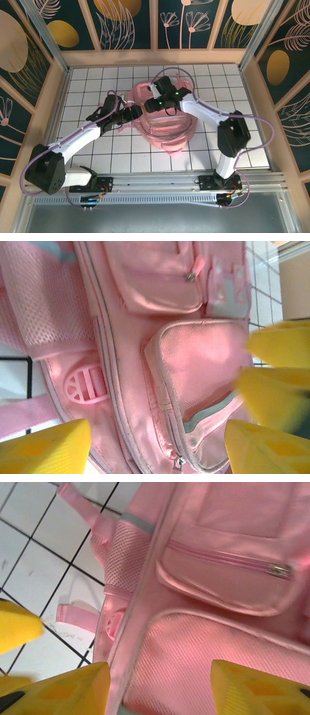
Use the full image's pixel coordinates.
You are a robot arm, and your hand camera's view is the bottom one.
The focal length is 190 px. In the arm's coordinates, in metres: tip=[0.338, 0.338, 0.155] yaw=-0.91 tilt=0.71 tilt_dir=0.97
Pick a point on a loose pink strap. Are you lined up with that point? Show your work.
Loose pink strap: at (77, 615)
Going straight down, the gripper lands at: (178, 659)
Offset right in the picture ≈ -0.155 m
Offset up in the picture ≈ 0.051 m
Picture right, in the arm's axes = (cos(yaw), sin(yaw)) = (cos(-0.91), sin(-0.91)) = (0.614, -0.790)
Picture up, in the arm's axes = (-sin(yaw), cos(yaw)) = (0.790, 0.614)
Move = offset right · picture right + offset up · picture up = -0.155 · (0.614, -0.790) + 0.051 · (0.790, 0.614) = (-0.055, 0.154) m
Target = tip + move = (0.338, 0.338) + (-0.055, 0.154) = (0.283, 0.492) m
Length of the move = √((-0.055)² + 0.154²) = 0.164 m
Lined up (within 0.02 m)? 0.164 ≥ 0.02, so no
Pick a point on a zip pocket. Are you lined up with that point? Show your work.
Zip pocket: at (228, 564)
Going straight down, the gripper lands at: (178, 659)
Offset right in the picture ≈ 0.044 m
Offset up in the picture ≈ 0.075 m
Picture right, in the arm's axes = (cos(yaw), sin(yaw)) = (cos(-0.91), sin(-0.91)) = (0.614, -0.790)
Picture up, in the arm's axes = (-sin(yaw), cos(yaw)) = (0.790, 0.614)
Move = offset right · picture right + offset up · picture up = 0.044 · (0.614, -0.790) + 0.075 · (0.790, 0.614) = (0.086, 0.011) m
Target = tip + move = (0.338, 0.338) + (0.086, 0.011) = (0.424, 0.349) m
Length of the move = √(0.086² + 0.011²) = 0.087 m
Lined up (within 0.02 m)? 0.087 ≥ 0.02, so no
